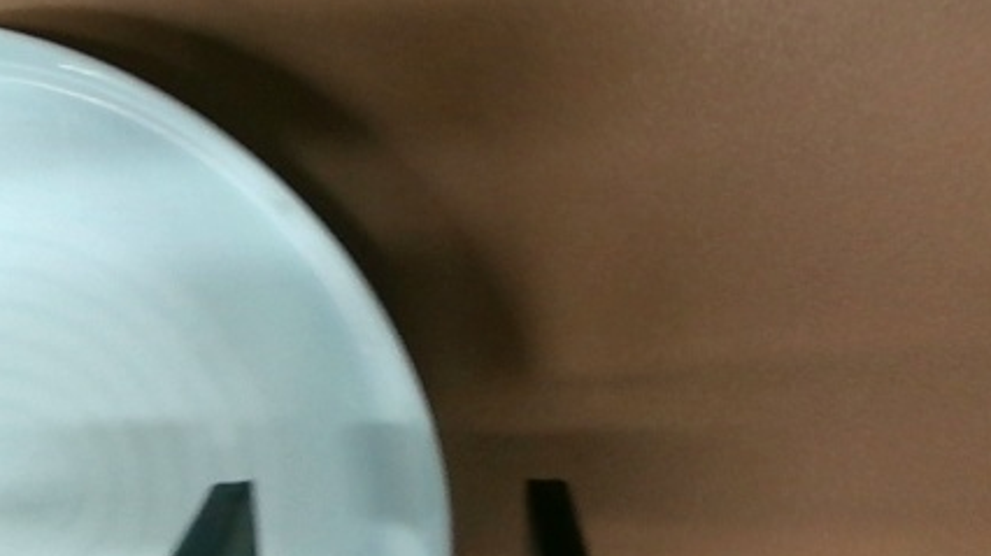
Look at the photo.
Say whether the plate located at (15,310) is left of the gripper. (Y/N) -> Y
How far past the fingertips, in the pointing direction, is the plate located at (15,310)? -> 0.017 m
